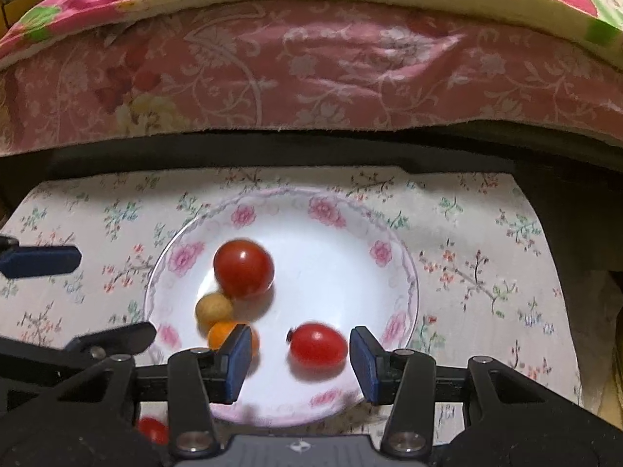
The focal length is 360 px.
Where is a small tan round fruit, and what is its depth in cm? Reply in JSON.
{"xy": [214, 308], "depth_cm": 22.8}
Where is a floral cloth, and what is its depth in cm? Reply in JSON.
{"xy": [489, 288], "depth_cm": 24.8}
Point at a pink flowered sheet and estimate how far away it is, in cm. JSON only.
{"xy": [262, 64], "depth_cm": 27.4}
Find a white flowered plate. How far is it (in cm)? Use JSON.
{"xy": [343, 271], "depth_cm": 26.1}
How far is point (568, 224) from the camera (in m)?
0.327
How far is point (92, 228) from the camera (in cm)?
32.2
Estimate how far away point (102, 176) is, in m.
0.367
